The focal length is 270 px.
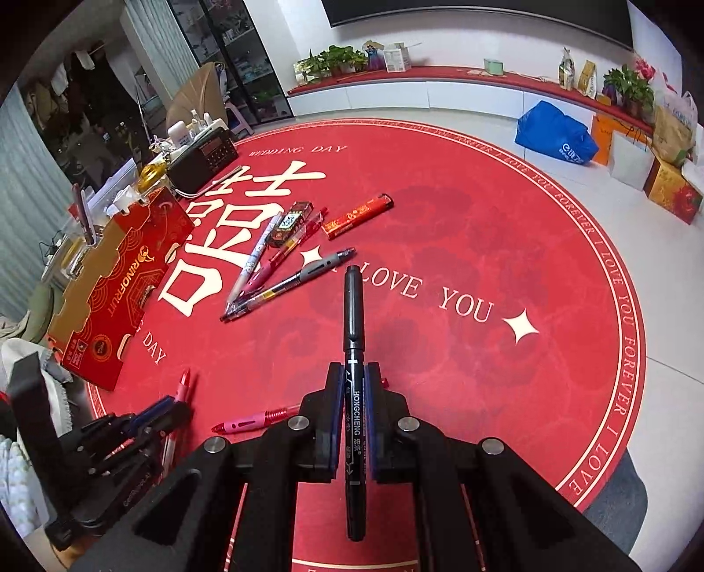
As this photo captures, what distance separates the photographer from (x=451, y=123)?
124.7 centimetres

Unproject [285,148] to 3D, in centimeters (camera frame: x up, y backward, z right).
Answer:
(29.6, -45.4, -13.4)

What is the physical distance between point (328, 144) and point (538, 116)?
3.607ft

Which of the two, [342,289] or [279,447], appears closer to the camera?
[279,447]

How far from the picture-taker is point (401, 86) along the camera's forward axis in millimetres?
1221

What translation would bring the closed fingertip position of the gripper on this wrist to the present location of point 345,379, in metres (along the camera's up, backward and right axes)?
(0.004, 0.020, -0.005)

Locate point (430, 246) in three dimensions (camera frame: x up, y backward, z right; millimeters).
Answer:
(48, -230, 66)

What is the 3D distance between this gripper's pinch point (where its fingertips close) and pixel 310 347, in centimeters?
8.3

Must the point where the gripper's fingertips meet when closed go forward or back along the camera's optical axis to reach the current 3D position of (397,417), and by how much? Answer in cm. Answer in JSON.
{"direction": "back", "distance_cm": 4.7}

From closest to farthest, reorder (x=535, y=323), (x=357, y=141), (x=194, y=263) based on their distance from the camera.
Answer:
(x=535, y=323) < (x=194, y=263) < (x=357, y=141)

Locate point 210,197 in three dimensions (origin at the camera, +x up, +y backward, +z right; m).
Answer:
(0.191, -0.425, -0.267)

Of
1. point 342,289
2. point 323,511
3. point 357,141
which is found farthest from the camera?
point 357,141

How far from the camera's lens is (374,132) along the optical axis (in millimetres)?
397

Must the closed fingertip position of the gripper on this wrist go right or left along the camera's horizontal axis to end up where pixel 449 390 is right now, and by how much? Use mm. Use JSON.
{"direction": "right", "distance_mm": 60}

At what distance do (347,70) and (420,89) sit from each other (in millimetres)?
644

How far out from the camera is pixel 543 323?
0.541 ft

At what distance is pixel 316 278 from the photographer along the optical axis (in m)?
0.242

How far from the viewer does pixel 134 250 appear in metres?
0.272

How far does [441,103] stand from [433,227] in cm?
150.7

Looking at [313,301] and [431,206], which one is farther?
[431,206]

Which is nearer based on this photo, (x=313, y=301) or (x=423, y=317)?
(x=423, y=317)

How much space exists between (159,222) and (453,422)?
0.423 m

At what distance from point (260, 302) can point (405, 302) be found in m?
0.131

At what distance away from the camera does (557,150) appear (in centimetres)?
86.2

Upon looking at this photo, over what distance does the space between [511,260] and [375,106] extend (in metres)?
1.738

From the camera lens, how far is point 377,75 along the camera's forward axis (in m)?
1.240

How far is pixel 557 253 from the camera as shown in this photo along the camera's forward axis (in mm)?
191
